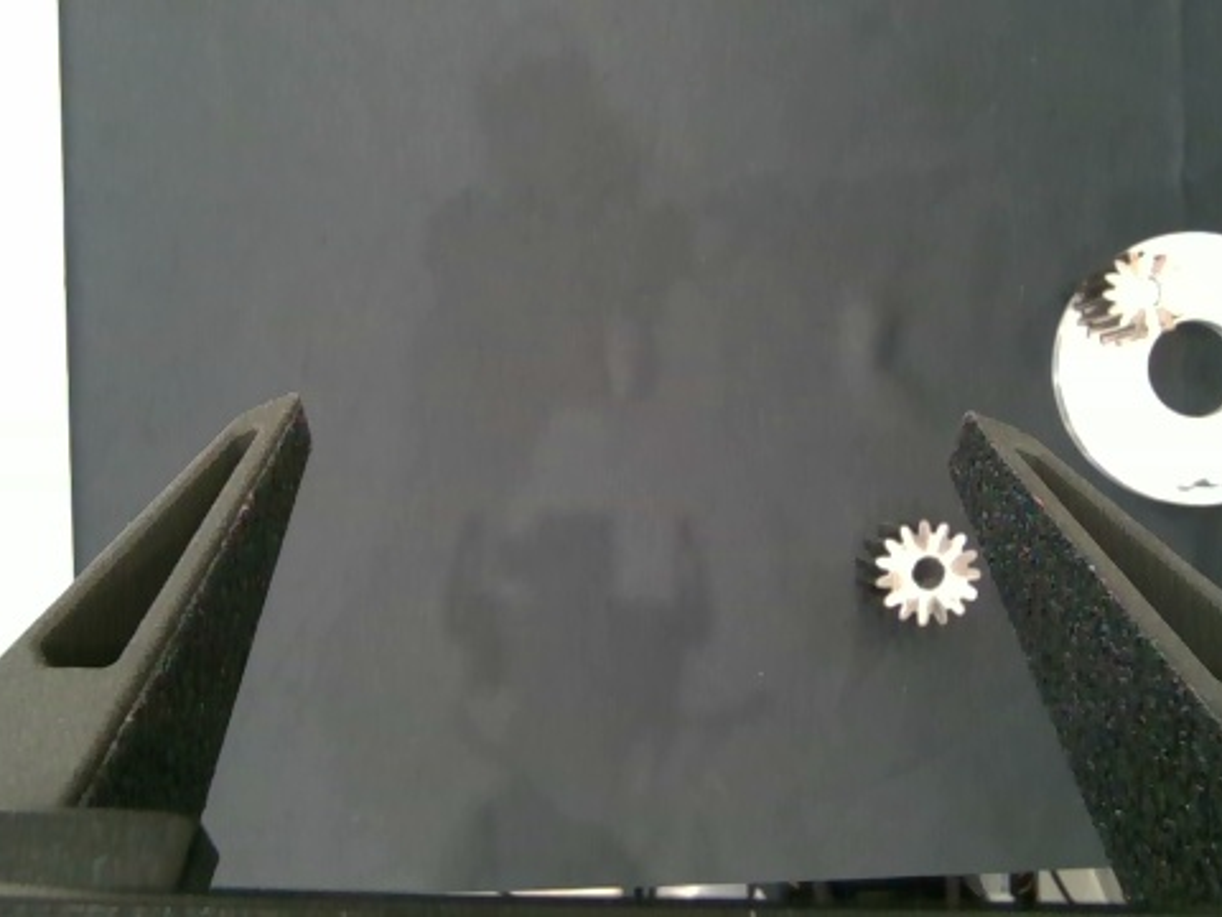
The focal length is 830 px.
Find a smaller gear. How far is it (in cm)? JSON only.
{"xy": [922, 564], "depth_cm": 41.9}
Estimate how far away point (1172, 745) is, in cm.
7.8
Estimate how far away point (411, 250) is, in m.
0.438
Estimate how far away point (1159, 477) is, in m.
0.421
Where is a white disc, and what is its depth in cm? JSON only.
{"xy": [1187, 459], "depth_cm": 42.2}
